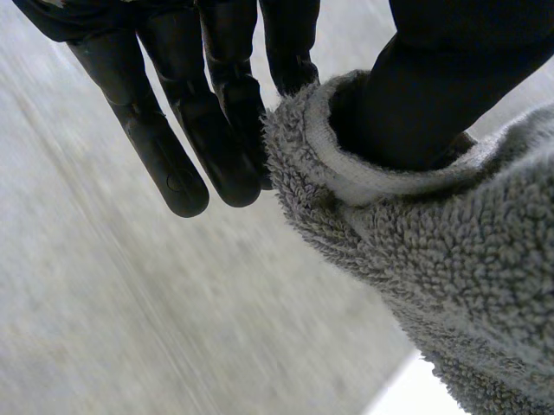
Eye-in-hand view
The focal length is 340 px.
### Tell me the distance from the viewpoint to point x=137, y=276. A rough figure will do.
58 cm

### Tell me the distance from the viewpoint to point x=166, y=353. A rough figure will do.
56 cm

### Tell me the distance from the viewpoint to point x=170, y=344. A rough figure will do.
56 cm

